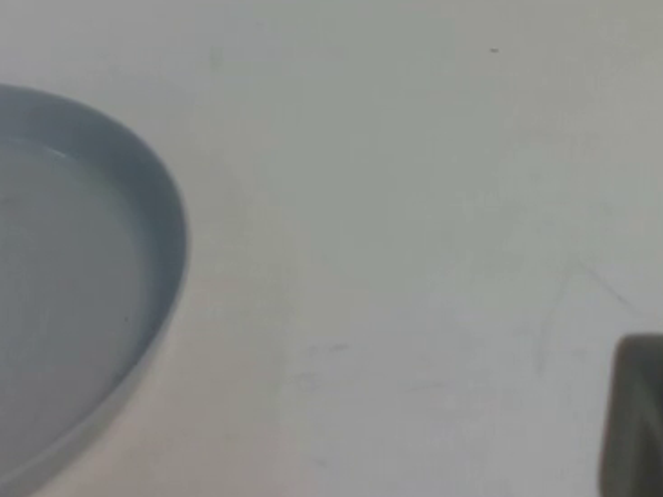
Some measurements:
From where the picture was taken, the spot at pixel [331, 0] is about forty-three centimetres away.
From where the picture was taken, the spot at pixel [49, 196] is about thirty-four centimetres away.
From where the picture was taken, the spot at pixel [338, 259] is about thirty-two centimetres away.
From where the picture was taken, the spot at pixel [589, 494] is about twenty-six centimetres away.
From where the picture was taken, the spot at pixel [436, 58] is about forty centimetres away.
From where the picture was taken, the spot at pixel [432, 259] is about thirty-two centimetres away.
